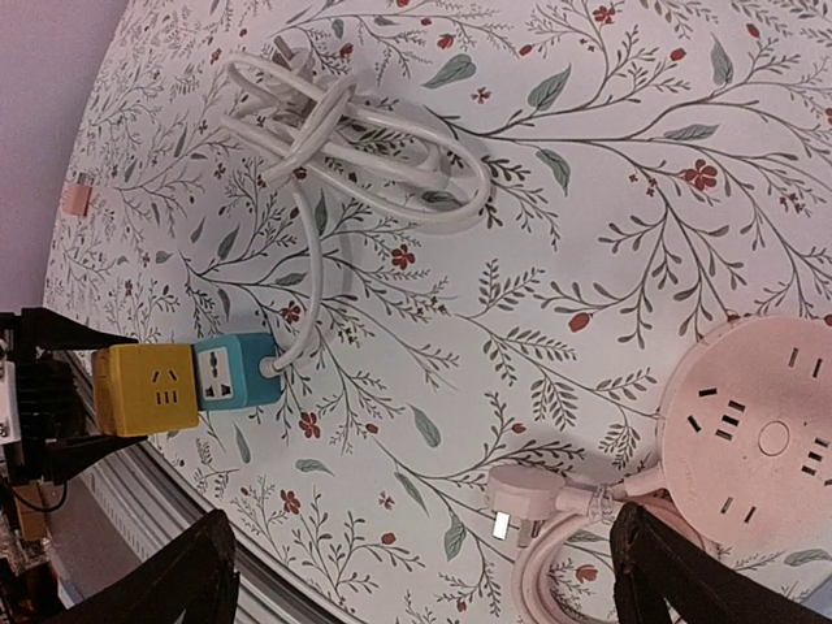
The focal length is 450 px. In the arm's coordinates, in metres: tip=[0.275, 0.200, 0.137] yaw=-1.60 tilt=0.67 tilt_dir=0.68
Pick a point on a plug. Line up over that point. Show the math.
Plug: pixel (521, 493)
Going straight down, the gripper lands at: (542, 428)
Offset right in the image ≈ -0.001 m
Offset up in the image ≈ -0.022 m
Image right, in the arm's axes = (cos(yaw), sin(yaw)) = (cos(-1.60), sin(-1.60)) = (-0.029, -1.000)
Image up, in the arm's axes = (-sin(yaw), cos(yaw)) = (1.000, -0.029)
Move = offset right · image right + offset up · image up = -0.001 · (-0.029, -1.000) + (-0.022) · (1.000, -0.029) = (-0.022, 0.002) m
Goal = tip + move = (0.275, 0.200) + (-0.022, 0.002) = (0.253, 0.202) m
Length of the move = √((-0.022)² + 0.002²) = 0.022 m
Lined up before moving (within 0.02 m)? 0.022 ≥ 0.02, so no
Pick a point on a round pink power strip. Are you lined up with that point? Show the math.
Round pink power strip: pixel (746, 403)
Going straight down, the gripper lands at: (542, 428)
Offset right in the image ≈ 0.093 m
Offset up in the image ≈ 0.015 m
Image right, in the arm's axes = (cos(yaw), sin(yaw)) = (cos(-1.60), sin(-1.60)) = (-0.029, -1.000)
Image up, in the arm's axes = (-sin(yaw), cos(yaw)) = (1.000, -0.029)
Move = offset right · image right + offset up · image up = 0.093 · (-0.029, -1.000) + 0.015 · (1.000, -0.029) = (0.012, -0.093) m
Goal = tip + move = (0.275, 0.200) + (0.012, -0.093) = (0.287, 0.107) m
Length of the move = √(0.012² + (-0.093)²) = 0.094 m
Lined up (within 0.02 m)? 0.094 ≥ 0.02, so no
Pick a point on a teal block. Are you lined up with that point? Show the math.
Teal block: pixel (229, 380)
Going straight down, the gripper lands at: (542, 428)
Offset right in the image ≈ -0.191 m
Offset up in the image ≈ 0.020 m
Image right, in the arm's axes = (cos(yaw), sin(yaw)) = (cos(-1.60), sin(-1.60)) = (-0.029, -1.000)
Image up, in the arm's axes = (-sin(yaw), cos(yaw)) = (1.000, -0.029)
Move = offset right · image right + offset up · image up = -0.191 · (-0.029, -1.000) + 0.020 · (1.000, -0.029) = (0.026, 0.190) m
Goal = tip + move = (0.275, 0.200) + (0.026, 0.190) = (0.301, 0.390) m
Length of the move = √(0.026² + 0.190²) = 0.192 m
Lined up (within 0.02 m)? 0.192 ≥ 0.02, so no
